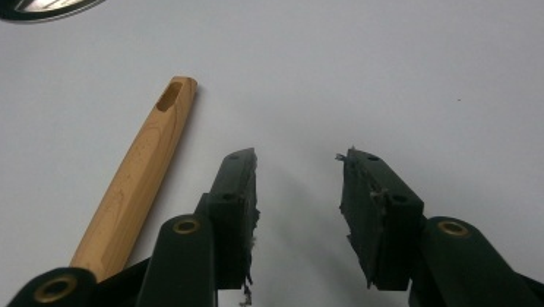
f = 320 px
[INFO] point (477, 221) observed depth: 14 centimeters
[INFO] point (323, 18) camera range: 21 centimeters
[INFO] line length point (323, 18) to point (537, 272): 18 centimeters
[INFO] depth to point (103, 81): 20 centimeters
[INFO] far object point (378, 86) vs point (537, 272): point (378, 86)
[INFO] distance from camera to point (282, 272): 13 centimeters
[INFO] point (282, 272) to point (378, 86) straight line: 11 centimeters
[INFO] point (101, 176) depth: 17 centimeters
